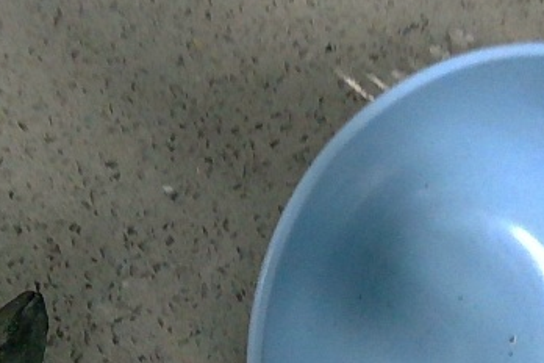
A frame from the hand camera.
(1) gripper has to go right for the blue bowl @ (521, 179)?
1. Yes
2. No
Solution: 1.
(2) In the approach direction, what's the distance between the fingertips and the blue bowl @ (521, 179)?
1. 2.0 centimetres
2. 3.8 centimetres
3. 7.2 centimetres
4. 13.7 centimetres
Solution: 3.
